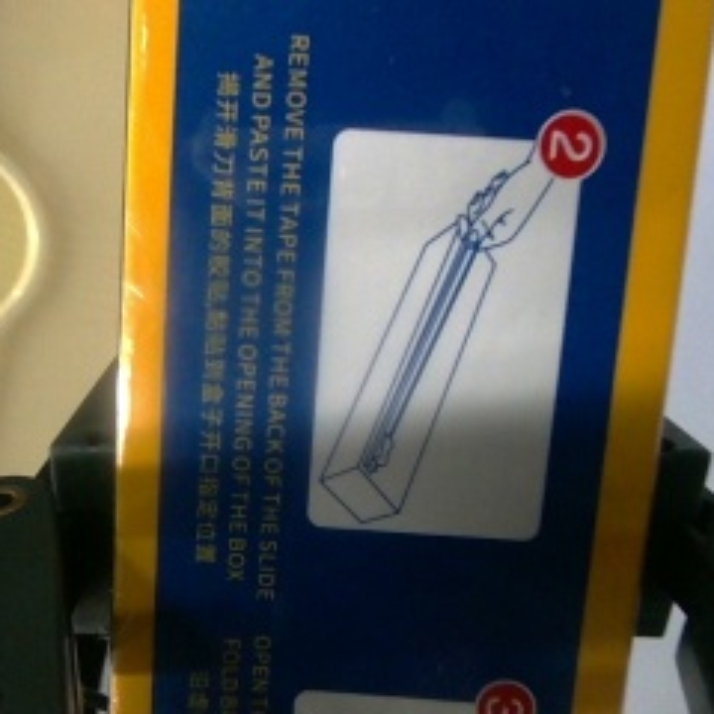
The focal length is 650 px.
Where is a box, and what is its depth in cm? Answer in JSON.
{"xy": [412, 171], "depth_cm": 6.6}
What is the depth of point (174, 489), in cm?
7.1
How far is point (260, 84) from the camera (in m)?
0.065
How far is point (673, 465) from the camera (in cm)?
7.3
